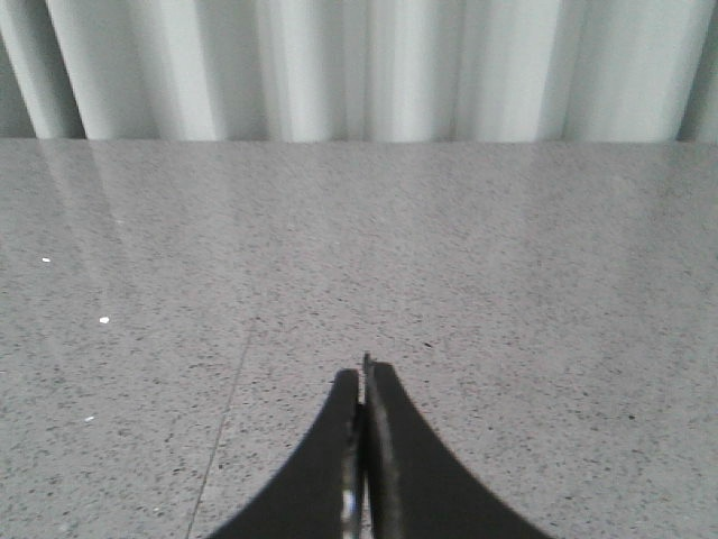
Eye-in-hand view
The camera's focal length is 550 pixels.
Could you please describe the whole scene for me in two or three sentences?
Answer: A wide, speckled grey surface fills most of the view, with a thin dark line running across part of it. Along the top edge is a pale, vertically folded backdrop that looks like a curtain. A dark, pointed gripper reaches in from the bottom centre, and nothing is resting on the surface.
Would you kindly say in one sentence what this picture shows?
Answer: The picture shows a dark gripper tip over an empty, speckled grey surface, with a pale curtain-like backdrop behind it.
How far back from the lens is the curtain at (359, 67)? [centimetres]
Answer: 64.5 centimeters
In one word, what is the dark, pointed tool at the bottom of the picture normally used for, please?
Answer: Gripping
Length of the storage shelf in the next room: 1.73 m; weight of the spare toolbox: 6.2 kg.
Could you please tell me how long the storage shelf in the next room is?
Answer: It is 1.73 m long.
